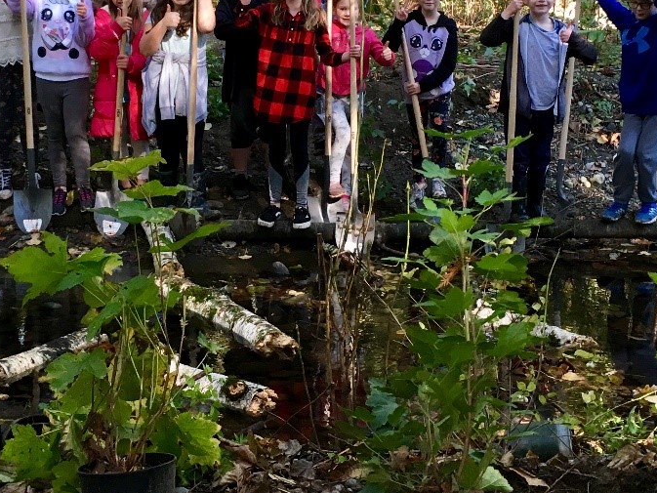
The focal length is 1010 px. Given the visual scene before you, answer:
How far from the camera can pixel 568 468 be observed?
12.2 feet

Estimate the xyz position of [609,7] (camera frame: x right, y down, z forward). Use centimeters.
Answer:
(232, -198, 832)

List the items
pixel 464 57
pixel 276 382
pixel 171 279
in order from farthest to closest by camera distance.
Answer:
pixel 464 57, pixel 276 382, pixel 171 279

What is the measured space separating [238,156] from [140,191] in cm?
581

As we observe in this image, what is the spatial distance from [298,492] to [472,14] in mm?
12491

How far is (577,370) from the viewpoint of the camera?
5.48m

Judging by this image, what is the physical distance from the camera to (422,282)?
3.37 m

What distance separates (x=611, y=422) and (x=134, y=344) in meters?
2.23

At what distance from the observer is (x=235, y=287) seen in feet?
23.3

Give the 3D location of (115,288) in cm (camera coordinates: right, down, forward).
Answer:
(-63, 12, 299)

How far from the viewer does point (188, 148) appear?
785 centimetres

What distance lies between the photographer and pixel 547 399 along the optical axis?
16.2ft

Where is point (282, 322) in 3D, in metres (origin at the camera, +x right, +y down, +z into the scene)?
(-0.29, 0.46, 6.32)

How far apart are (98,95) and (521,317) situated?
18.4ft

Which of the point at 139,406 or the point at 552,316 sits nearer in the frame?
the point at 139,406

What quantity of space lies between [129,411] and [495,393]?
1679 millimetres

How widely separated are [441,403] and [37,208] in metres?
6.02

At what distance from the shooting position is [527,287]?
7.09 meters

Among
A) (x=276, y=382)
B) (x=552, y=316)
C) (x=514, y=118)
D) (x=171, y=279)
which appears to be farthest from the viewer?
(x=514, y=118)

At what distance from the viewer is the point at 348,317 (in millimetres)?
4629

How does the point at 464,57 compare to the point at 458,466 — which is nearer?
the point at 458,466

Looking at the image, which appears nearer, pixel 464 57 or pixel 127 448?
pixel 127 448

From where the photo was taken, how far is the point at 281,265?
7.70 meters
